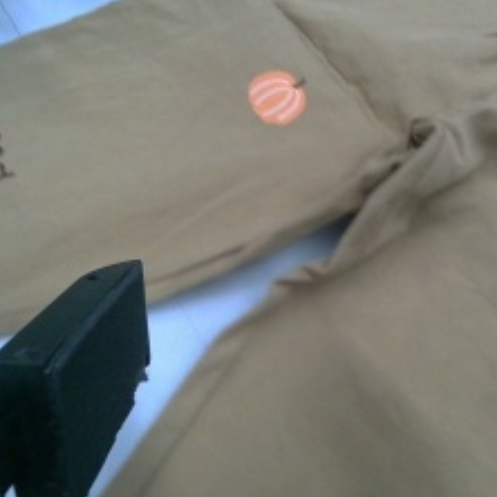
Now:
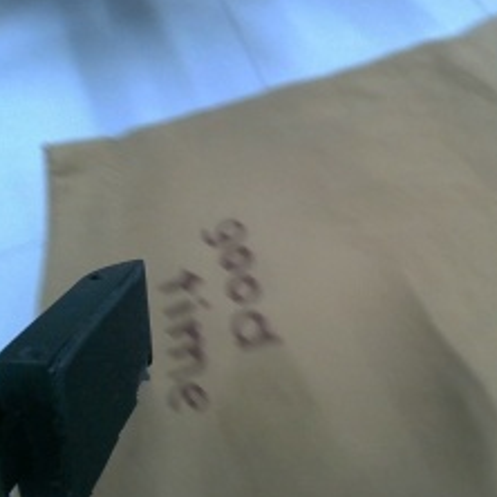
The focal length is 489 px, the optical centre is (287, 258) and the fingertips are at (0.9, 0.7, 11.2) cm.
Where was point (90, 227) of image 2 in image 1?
out of view
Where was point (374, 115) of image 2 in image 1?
[95, 42]
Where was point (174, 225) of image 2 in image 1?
out of view
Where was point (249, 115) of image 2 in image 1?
[5, 54]
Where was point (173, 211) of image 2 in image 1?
out of view
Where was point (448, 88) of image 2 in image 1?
[146, 19]
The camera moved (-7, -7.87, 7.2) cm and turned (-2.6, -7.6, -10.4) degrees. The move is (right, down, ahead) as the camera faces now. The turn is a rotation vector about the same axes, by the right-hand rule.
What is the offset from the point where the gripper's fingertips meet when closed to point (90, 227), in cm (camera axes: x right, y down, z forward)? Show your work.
Same point in image 1: out of view, so can't triangulate
Estimated depth ≈ 15.1 cm
Right of the camera = (x - centre x) · depth / focal length = (90 - 287) · 15.1 / 489 = -6.1 cm
Down from the camera = (y - centre y) · depth / focal length = (227 - 258) · 15.1 / 489 = -1.0 cm
Offset = (right, down, depth) - fingertips = (-6.1, -1.0, 15.1) - (0.9, 0.7, 11.2) = (-7.0, -1.7, 3.9) cm
Between the fingers? no
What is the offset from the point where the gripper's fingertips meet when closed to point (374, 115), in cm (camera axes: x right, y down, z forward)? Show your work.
Same point in image 1: (95, 42)
Lens distortion: small
Corrected for the turn = (95, 42) rotated by (2.6, 7.6, 10.4) degrees = (206, -2)
Parallax in x = 206 - 374 = -168 px
Pixels from centre = 206 - 287 = -81 px
Depth = (focal length · move right - pixels from centre · move ahead) / parallax = (489 · (-7) - (-81) · 7.2) / (-168) = (-3423 - (-583.2)) / (-168) = -2839.8 / (-168) = 16.9 cm
Right of the camera = (x - centre x) · depth / focal length = (374 - 287) · 16.9 / 489 = 3.0 cm
Down from the camera = (y - centre y) · depth / focal length = (115 - 258) · 16.9 / 489 = -4.9 cm
Offset = (right, down, depth) - fingertips = (3.0, -4.9, 16.9) - (0.9, 0.7, 11.2) = (2.1, -5.6, 5.7) cm
Between the fingers? no
